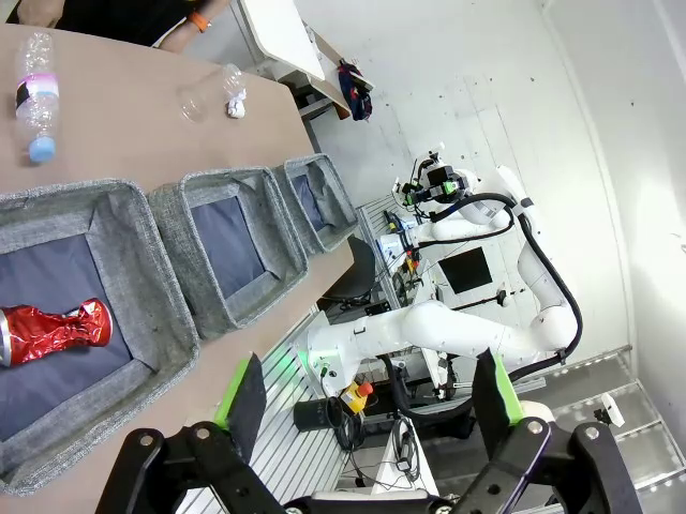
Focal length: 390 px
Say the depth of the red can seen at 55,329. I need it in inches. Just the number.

11.2

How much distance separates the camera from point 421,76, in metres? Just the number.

3.309

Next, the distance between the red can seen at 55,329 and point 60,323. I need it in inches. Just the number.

0.4

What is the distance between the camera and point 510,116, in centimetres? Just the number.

316.1

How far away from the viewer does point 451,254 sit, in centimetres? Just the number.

309.8

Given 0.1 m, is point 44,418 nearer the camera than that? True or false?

False.

